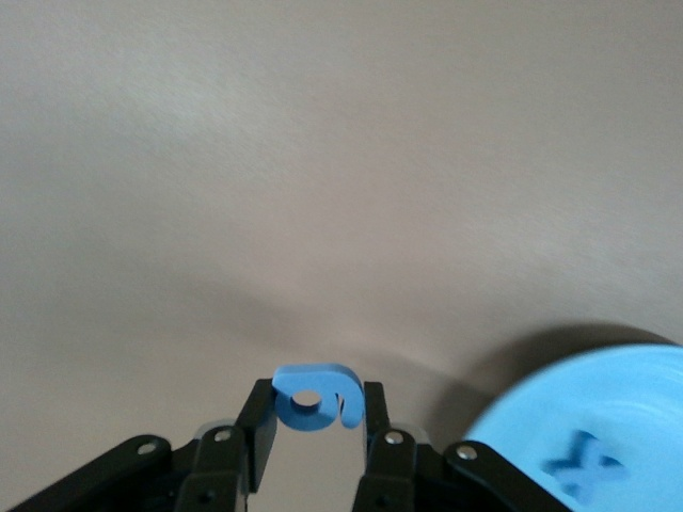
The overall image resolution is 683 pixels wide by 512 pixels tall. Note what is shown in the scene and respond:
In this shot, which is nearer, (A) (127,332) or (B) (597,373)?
(B) (597,373)

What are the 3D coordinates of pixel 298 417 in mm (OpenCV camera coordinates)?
(-17, 58, 153)

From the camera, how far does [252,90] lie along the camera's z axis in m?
0.210

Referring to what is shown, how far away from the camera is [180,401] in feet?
0.767

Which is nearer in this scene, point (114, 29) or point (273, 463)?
point (114, 29)

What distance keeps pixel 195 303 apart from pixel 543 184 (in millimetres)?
194

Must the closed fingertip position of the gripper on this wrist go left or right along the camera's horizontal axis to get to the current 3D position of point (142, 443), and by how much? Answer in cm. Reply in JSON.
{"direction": "left", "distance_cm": 4.7}

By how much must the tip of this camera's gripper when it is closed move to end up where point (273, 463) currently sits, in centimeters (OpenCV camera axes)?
(-3.1, 5.4, 7.2)

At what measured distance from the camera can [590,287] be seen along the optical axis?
217 mm

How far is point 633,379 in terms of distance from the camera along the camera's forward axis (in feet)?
0.691

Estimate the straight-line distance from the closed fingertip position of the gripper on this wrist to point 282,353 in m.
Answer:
0.069

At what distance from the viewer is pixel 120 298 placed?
0.227 m

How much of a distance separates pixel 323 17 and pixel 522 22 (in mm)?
98

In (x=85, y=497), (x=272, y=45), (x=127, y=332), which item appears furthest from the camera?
(x=127, y=332)

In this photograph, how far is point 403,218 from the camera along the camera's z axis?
0.216 metres

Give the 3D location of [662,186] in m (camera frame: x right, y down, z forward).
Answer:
(0.161, -0.038, 0.209)

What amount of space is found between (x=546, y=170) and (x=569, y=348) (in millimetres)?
96

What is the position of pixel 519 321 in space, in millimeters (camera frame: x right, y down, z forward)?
(93, 33, 220)

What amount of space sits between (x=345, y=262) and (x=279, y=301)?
0.136ft

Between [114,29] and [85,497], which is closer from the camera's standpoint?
[85,497]

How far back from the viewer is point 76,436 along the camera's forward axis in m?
0.239

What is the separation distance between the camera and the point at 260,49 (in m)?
0.207

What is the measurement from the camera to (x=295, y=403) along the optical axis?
6.17 inches

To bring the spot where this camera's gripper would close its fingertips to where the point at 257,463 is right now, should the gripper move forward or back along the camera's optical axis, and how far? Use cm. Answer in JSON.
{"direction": "back", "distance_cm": 3.3}

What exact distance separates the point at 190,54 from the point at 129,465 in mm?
190

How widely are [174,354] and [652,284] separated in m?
0.260

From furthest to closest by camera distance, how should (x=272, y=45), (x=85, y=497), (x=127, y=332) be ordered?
(x=127, y=332) → (x=272, y=45) → (x=85, y=497)
